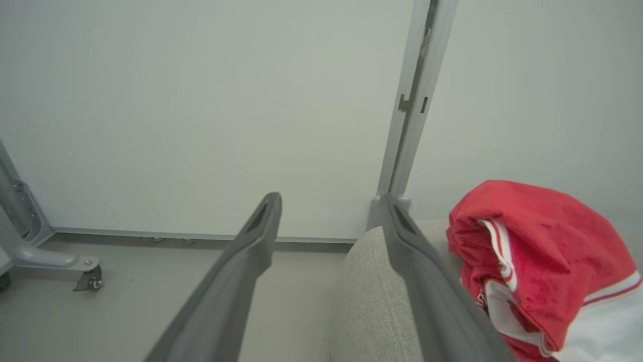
Operator: Give the depth of the spot at 490,71 relative to the camera. Use centimeters. Answer in a sentence.
Robot: Measured from the camera, the spot at 490,71 is 52.9 cm away.
Operator: i need the depth for the spot at 260,118
Use centimeters. Answer in a sentence.
Robot: The distance between the lens and the spot at 260,118 is 57.9 cm.
Operator: The spot at 255,243 and the spot at 294,53: which is further from the camera? Answer in a sentence.
Robot: Depth comparison of the spot at 255,243 and the spot at 294,53: the farther is the spot at 294,53.
Operator: Find the real distance, not the image one, between the spot at 578,256 and the spot at 490,71. Use centimeters. Answer in a sentence.
Robot: distance from the spot at 578,256 to the spot at 490,71 is roughly 50.5 cm
Operator: Can you tell how much farther the camera is from the spot at 203,139 than from the spot at 578,256, in centimeters? Answer in a sentence.
Robot: Measured from the camera, the spot at 203,139 sits behind the spot at 578,256 by 41.4 cm.
Operator: What depth would a depth sensor at the camera report for the spot at 316,151, in centimeters? Answer in a sentence.
Robot: The spot at 316,151 lies at roughly 62.2 cm from the camera.
Operator: How long would a straight line from the spot at 260,118 to the spot at 294,53 be, in centimeters? Answer in a sentence.
Robot: The segment joining the spot at 260,118 and the spot at 294,53 has a length of 15.9 cm.
